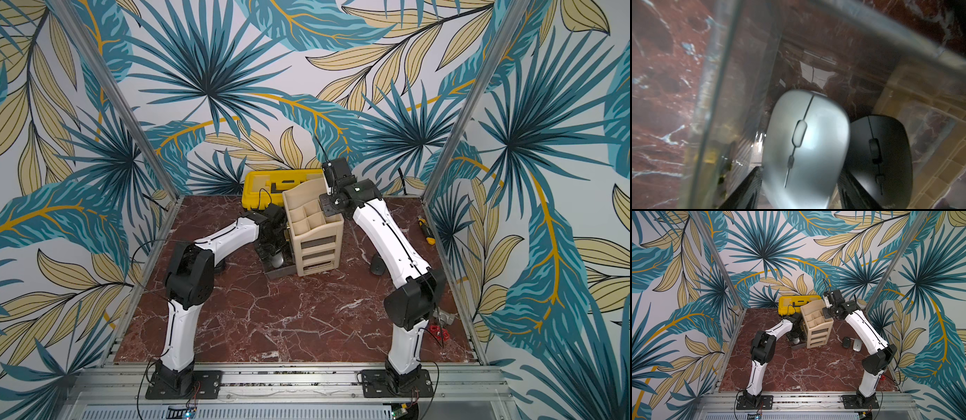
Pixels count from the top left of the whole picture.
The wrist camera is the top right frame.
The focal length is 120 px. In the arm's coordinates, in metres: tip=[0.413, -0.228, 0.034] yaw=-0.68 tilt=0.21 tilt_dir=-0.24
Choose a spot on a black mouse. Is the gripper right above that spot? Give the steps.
Black mouse: pixel (885, 153)
Going straight down, the gripper lands at: (795, 152)
Offset right in the image ≈ 0.071 m
Offset up in the image ≈ 0.011 m
Image right, in the arm's axes = (cos(yaw), sin(yaw)) = (cos(-0.68), sin(-0.68)) = (0.778, -0.629)
Image up, in the arm's axes = (-sin(yaw), cos(yaw)) = (0.629, 0.778)
Move = offset right · image right + offset up · image up = 0.071 · (0.778, -0.629) + 0.011 · (0.629, 0.778) = (0.062, -0.036) m
New position = tip + move = (0.413, -0.228) + (0.062, -0.036) = (0.475, -0.264) m
Length of the move = √(0.062² + (-0.036)²) = 0.072 m
Lined up (within 0.02 m)? 0.072 ≥ 0.02, so no
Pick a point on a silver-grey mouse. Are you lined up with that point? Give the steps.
Silver-grey mouse: pixel (806, 141)
Going straight down, the gripper lands at: (795, 152)
Offset right in the image ≈ 0.003 m
Offset up in the image ≈ 0.032 m
Image right, in the arm's axes = (cos(yaw), sin(yaw)) = (cos(-0.68), sin(-0.68)) = (0.778, -0.629)
Image up, in the arm's axes = (-sin(yaw), cos(yaw)) = (0.629, 0.778)
Move = offset right · image right + offset up · image up = 0.003 · (0.778, -0.629) + 0.032 · (0.629, 0.778) = (0.022, 0.023) m
New position = tip + move = (0.413, -0.228) + (0.022, 0.023) = (0.435, -0.205) m
Length of the move = √(0.022² + 0.023²) = 0.032 m
Lined up (within 0.02 m)? 0.032 ≥ 0.02, so no
